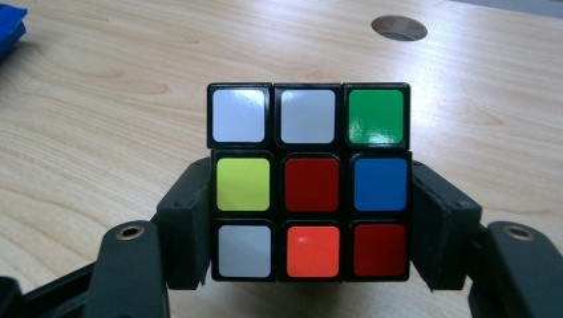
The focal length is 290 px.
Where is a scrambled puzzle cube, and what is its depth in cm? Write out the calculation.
Position in the image: (308, 180)
Edges: (213, 182), (409, 182)
Apparent size = 409 - 213 = 196 px
True size ≈ 5.5 cm
Distance = focal length * true size / apparent size = 290 * 5.5 / 196 = 8.1 cm
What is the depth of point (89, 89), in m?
0.201
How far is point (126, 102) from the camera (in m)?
0.192
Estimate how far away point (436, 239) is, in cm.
7.0
